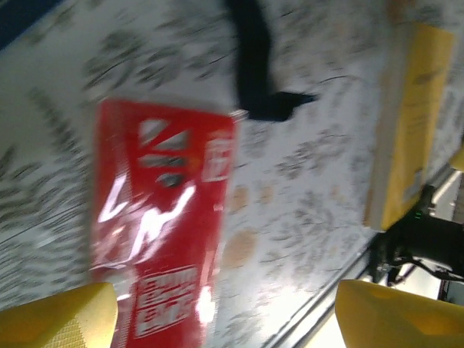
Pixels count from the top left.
1. Please give the horizontal and the vertical move that line up the jaws with the book at column 419, row 63.
a: 19.2cm right; 5.2cm down
b: 19.2cm left; 5.2cm up
c: 19.2cm left; 5.2cm down
d: 19.2cm right; 5.2cm up
d
2. Tell me whether the jaws would still fall short of the book at column 419, row 63 once pushed 20cm along their axis.
a: No
b: Yes
b
